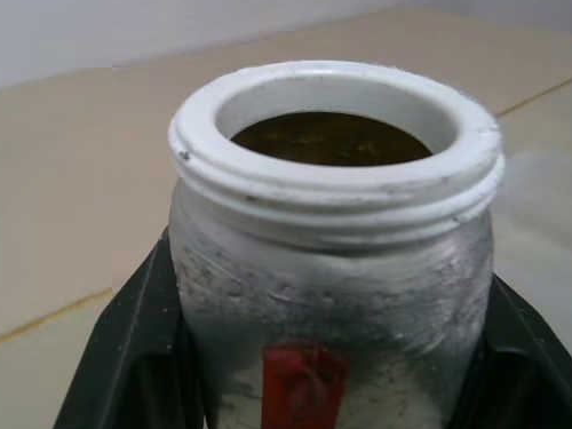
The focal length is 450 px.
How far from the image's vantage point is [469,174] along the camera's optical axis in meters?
0.053

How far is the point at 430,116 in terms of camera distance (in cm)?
6.5

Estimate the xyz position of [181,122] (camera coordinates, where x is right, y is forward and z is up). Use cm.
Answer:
(-1.3, 5.6, 1.2)

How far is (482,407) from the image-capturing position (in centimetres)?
6.6

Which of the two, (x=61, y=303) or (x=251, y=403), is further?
(x=61, y=303)

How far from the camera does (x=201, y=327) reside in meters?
0.061

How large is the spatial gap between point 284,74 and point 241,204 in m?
0.025

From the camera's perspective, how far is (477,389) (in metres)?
0.066

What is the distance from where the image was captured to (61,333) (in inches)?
7.66

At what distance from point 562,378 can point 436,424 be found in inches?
0.71

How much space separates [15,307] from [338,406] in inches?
7.82

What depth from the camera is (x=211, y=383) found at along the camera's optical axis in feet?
0.215

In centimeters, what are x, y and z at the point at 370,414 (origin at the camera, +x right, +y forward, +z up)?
(1.1, 6.2, -2.7)

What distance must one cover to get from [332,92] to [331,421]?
0.155 feet

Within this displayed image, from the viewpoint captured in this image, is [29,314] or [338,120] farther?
[29,314]

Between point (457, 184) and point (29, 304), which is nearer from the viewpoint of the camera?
point (457, 184)

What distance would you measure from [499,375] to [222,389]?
0.125 feet

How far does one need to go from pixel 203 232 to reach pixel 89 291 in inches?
7.26

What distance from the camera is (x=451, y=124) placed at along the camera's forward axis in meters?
0.062

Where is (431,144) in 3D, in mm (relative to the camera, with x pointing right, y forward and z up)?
(21, 66, 10)

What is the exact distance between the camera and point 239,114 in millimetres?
66
